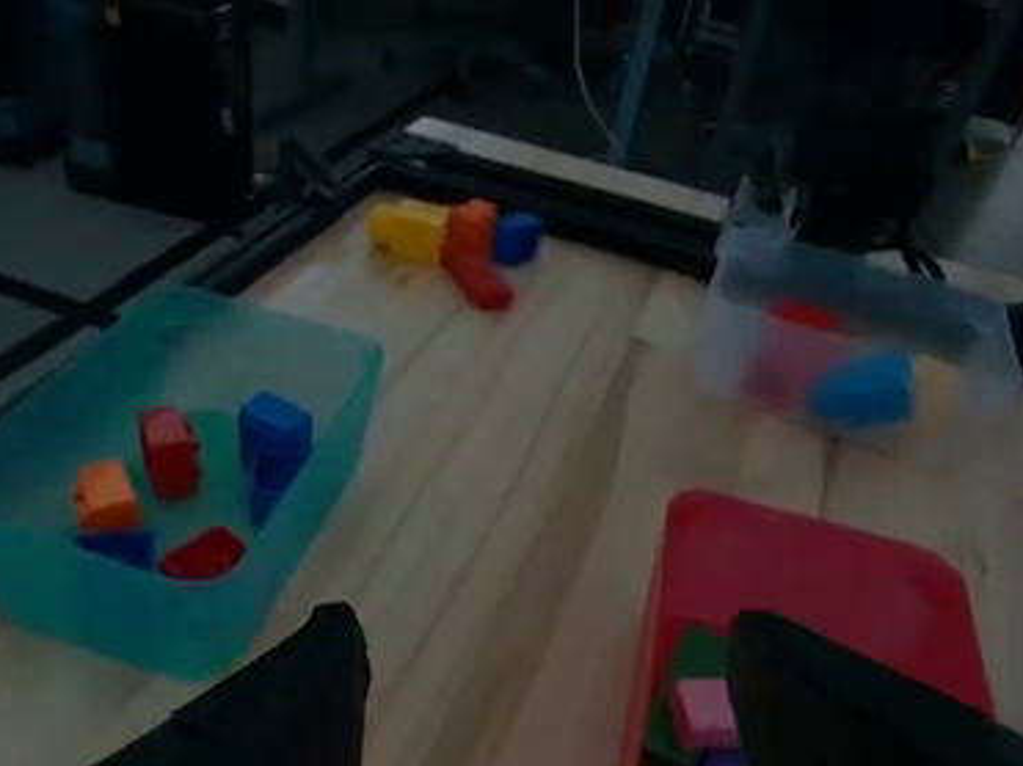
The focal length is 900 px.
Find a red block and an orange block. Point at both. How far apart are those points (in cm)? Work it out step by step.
Red block: pixel (164, 428), depth ≈ 42.1 cm
Orange block: pixel (108, 511), depth ≈ 37.8 cm
Offset across the image ≈ 4.0 cm
Depth offset = 42.1 − 37.8 = 4.3 cm
Straight-line distance = √(offset across the image² + depth offset²) = √(4.0² + 4.3²) = 5.9 cm
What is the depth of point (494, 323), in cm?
60.5
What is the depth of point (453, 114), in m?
3.26
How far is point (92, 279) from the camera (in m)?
2.18
